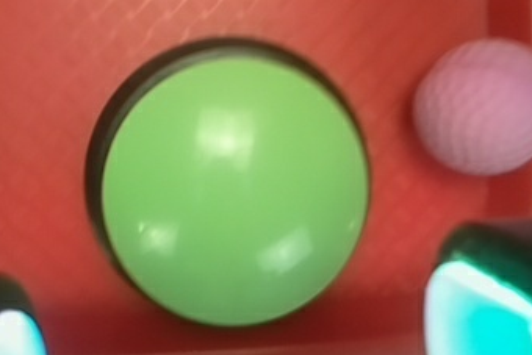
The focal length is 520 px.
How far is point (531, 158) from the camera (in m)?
0.15
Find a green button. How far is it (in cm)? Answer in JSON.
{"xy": [232, 183], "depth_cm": 13.6}
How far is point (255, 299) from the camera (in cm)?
14.1
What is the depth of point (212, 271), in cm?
13.8
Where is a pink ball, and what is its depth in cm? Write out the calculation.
Location: (487, 105)
Opposite edges: (486, 38), (486, 175)
Apparent size = 175 - 38 = 137 px
Real size ≈ 4.1 cm
Distance = focal length · real size / apparent size = 520 · 4.1 / 137 = 15.6 cm
